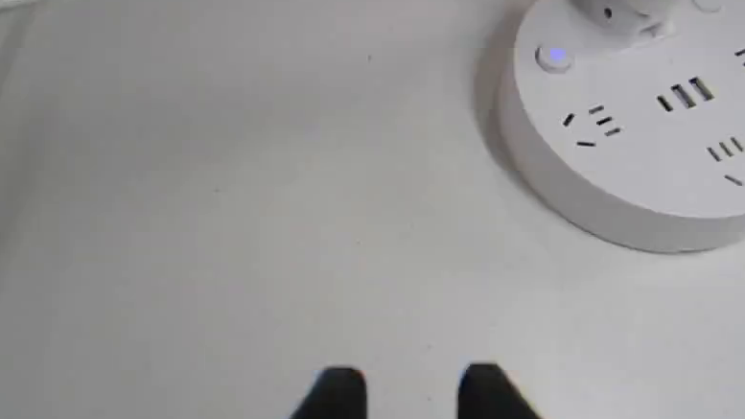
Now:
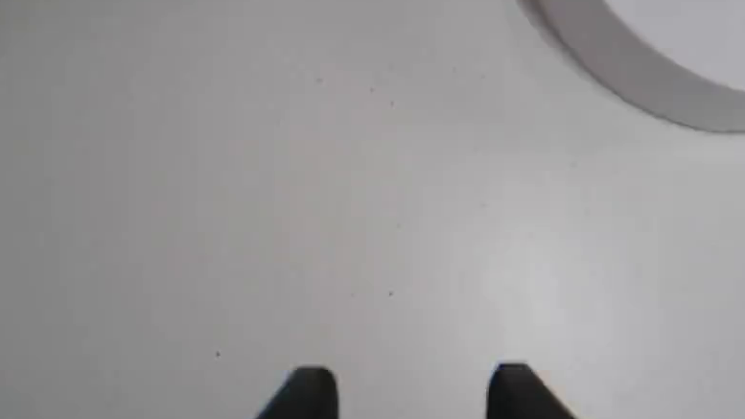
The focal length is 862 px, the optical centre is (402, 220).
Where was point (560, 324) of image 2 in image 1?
[565, 412]
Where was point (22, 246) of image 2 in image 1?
[142, 385]
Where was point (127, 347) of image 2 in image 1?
out of view
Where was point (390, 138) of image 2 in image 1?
[414, 280]
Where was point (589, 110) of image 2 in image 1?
[567, 246]
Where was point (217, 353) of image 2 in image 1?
out of view
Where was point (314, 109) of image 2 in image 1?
[355, 264]
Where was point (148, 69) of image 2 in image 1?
[228, 246]
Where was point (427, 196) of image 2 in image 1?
[447, 320]
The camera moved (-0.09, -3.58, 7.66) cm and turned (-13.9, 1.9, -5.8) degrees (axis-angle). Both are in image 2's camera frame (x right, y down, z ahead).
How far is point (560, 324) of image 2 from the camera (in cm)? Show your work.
Same point in image 1: (565, 412)
Lens distortion: small
Corrected for the turn = (565, 412) rotated by (13.9, -1.9, 5.8) degrees = (523, 213)
Parallax in y = 213 - 324 = -111 px
Pixels from centre = 213 - 220 = -7 px
Depth = (focal length · move down - pixels from centre · move ahead) / parallax = (862 · (-3.58) - (-7) · 7.66) / (-111) = (-3085.96 - (-53.62)) / (-111) = -3032.34 / (-111) = 27.3 cm
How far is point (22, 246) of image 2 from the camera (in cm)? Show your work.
Same point in image 1: (142, 385)
Lens distortion: small
Corrected for the turn = (142, 385) rotated by (13.9, -1.9, 5.8) degrees = (109, 146)
Parallax in y = 146 - 246 = -100 px
Pixels from centre = 146 - 220 = -74 px
Depth = (focal length · move down - pixels from centre · move ahead) / parallax = (862 · (-3.58) - (-74) · 7.66) / (-100) = (-3085.96 - (-566.84)) / (-100) = -2519.12 / (-100) = 25.2 cm
